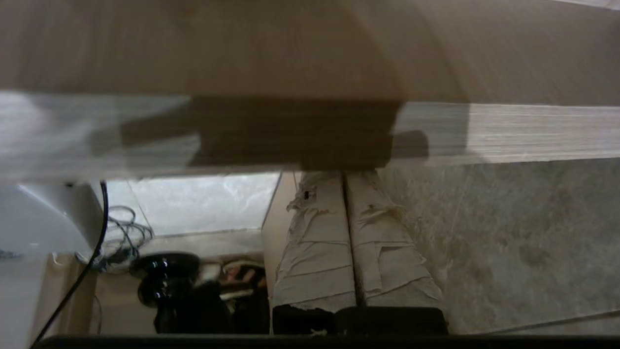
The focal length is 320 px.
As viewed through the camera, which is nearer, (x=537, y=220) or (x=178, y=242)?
(x=537, y=220)

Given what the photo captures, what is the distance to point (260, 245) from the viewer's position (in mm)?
1395

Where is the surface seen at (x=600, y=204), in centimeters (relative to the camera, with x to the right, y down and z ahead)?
(27.8, 2.9, 29.5)

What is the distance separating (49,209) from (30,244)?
0.152 meters

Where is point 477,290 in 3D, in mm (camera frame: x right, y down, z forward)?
(237, 163, 439)

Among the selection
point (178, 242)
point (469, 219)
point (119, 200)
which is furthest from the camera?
point (178, 242)

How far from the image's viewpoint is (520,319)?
1.237 ft

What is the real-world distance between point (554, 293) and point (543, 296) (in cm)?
1.5

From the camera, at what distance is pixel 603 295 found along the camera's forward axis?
11.60 inches

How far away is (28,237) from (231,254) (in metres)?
0.907

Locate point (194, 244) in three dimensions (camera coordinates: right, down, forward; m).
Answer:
(-0.459, 0.277, 1.262)

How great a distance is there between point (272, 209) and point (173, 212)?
0.334 m

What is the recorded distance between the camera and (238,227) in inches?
49.36

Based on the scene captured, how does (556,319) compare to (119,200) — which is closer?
(556,319)

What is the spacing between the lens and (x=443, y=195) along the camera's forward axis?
1.676 ft

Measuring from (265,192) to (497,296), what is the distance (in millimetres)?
797

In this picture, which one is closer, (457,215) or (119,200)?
(457,215)

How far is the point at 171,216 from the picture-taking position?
108.7cm

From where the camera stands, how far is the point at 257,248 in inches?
56.10

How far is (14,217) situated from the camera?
1.578ft

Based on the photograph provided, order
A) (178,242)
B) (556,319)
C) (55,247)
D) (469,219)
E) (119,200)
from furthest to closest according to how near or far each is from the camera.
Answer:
1. (178,242)
2. (119,200)
3. (55,247)
4. (469,219)
5. (556,319)

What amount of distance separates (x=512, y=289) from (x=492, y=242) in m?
0.061

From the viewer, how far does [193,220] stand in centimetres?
114.3
